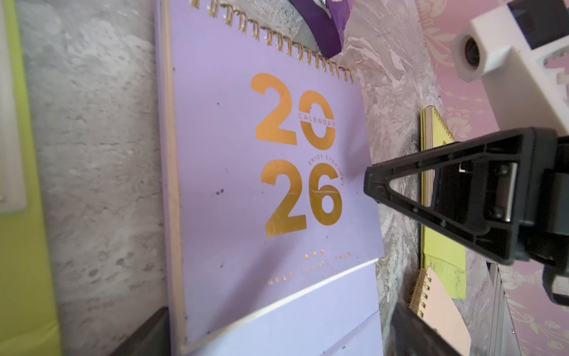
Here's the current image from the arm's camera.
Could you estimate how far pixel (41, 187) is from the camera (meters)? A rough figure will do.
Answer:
~0.08 m
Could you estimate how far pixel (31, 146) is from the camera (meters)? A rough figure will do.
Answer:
~0.07 m
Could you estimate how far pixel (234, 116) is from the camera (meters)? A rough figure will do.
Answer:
~0.11 m
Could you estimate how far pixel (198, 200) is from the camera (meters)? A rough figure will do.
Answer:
~0.10 m
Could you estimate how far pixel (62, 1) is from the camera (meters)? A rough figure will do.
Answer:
~0.09 m
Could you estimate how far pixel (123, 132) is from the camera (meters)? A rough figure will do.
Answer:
~0.10 m
